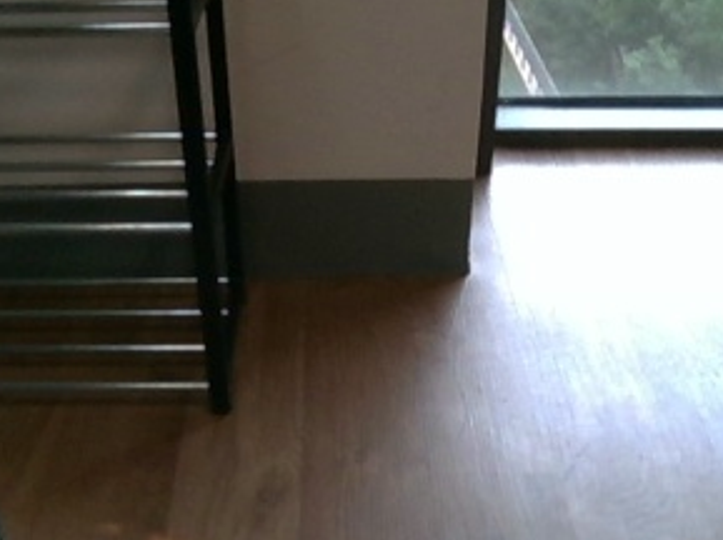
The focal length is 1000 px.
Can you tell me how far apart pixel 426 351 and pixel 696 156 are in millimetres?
683

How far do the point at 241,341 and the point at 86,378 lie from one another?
0.159 metres

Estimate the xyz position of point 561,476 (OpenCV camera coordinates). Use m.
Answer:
(0.167, 0.173, 0.831)

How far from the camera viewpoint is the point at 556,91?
5.162 feet

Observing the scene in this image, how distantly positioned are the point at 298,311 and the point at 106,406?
246 mm

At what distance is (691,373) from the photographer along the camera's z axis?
966mm

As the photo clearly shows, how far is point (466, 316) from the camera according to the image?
1063 millimetres

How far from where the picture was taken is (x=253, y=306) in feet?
3.539

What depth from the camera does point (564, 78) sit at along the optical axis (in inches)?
61.61

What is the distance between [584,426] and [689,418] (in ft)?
0.319

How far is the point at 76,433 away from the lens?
0.877 m

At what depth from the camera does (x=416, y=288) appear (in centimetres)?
111.6

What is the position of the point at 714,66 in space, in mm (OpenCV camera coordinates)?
(537, -310, 1542)

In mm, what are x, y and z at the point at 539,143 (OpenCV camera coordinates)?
(259, -184, 1478)

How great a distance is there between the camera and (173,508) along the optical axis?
79.5 cm

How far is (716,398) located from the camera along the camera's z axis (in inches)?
36.55

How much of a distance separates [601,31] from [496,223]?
0.443m

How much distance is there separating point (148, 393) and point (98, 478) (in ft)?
0.406
